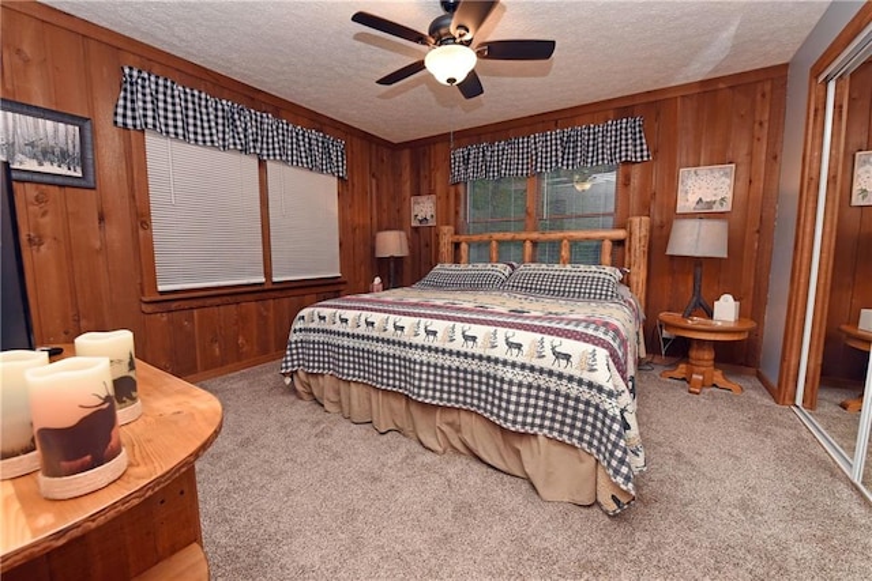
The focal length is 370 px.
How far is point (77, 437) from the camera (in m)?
0.503
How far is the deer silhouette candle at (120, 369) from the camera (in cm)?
71.3
